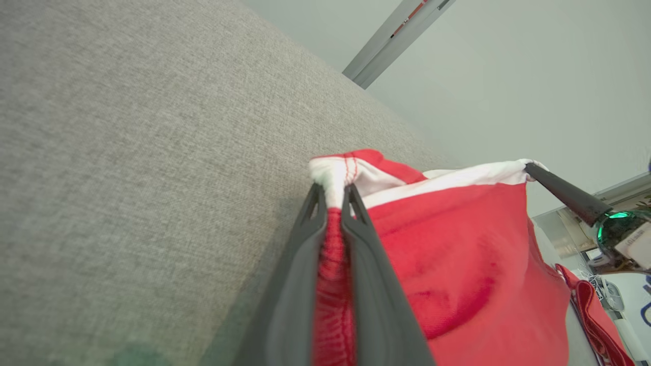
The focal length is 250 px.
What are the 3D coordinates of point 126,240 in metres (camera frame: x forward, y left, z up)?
(0.079, 0.065, -0.021)

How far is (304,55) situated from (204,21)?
92mm

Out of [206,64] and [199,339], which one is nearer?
[199,339]

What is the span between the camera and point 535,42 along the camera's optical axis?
50.3 cm

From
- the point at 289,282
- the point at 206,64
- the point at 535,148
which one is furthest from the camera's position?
the point at 535,148

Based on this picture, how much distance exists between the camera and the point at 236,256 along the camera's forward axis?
96 millimetres

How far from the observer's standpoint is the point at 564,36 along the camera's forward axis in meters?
0.489

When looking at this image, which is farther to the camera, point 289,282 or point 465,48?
point 465,48

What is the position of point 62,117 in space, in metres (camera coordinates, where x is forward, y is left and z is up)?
(0.084, 0.094, 0.020)

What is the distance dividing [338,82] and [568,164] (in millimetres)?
920

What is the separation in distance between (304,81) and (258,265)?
0.496ft

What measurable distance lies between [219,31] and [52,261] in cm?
15.8

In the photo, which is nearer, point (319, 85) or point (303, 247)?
point (303, 247)

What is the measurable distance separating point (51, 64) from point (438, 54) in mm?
610

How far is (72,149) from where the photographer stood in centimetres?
8.1

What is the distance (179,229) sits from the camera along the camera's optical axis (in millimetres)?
89

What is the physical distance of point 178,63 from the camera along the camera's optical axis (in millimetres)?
128

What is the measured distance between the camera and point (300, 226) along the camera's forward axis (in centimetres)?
7.8

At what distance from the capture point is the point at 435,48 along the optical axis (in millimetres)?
526

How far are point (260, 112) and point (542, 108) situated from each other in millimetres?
774

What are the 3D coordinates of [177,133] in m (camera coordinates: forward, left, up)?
(0.108, 0.065, 0.018)

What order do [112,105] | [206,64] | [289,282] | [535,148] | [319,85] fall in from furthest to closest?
[535,148]
[319,85]
[206,64]
[112,105]
[289,282]

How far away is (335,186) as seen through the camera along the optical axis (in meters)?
0.089
